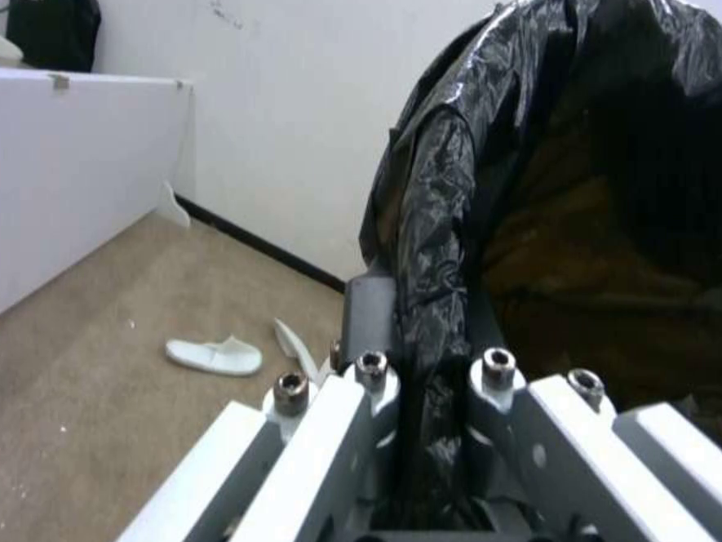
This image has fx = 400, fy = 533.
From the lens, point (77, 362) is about 89.8 cm away.
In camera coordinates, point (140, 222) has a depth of 150.6 cm.
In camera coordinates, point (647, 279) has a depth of 18.9 cm.
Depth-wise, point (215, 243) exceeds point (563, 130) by 149.7 cm.
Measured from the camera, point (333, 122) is 172.5 cm away.
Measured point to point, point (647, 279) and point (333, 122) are 163.2 cm apart.
